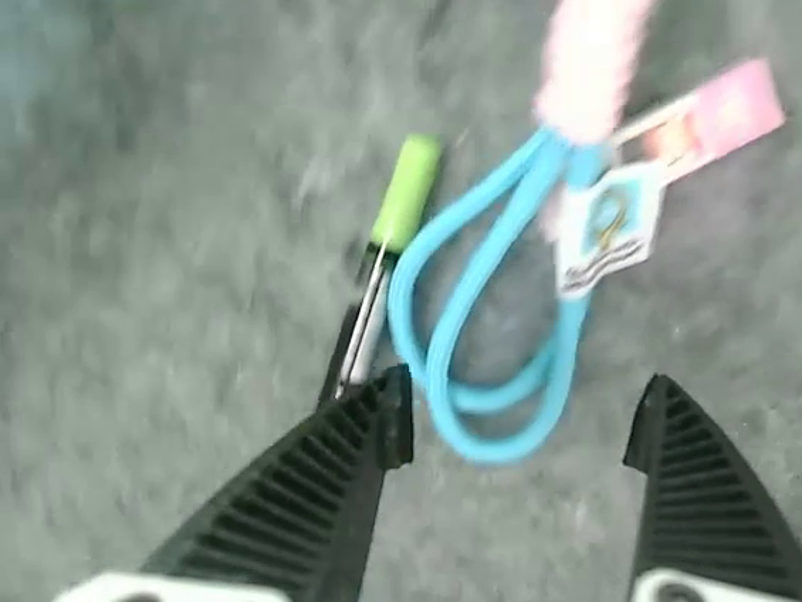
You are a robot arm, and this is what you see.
Query: Hey, how wide's the pink tag at x=710, y=115? (Unit: mm)
Result: 17
Query: Compute the depth of the green-capped black pen at x=401, y=192 in camera coordinates. (Unit: mm)
Result: 151
Query: Checking: how far is the pink tag at x=710, y=115 from my camera right now? (Unit: mm)
Result: 152
Query: Looking at this picture, how long is the pink tag at x=710, y=115? (Unit: mm)
Result: 32
